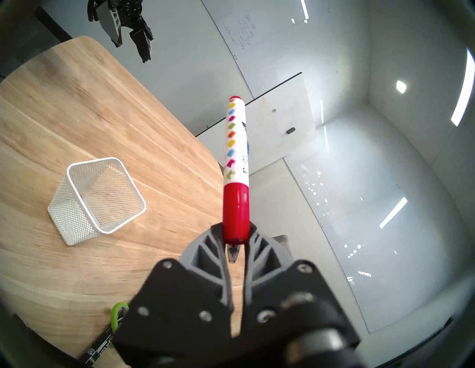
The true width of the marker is 1.6 centimetres.
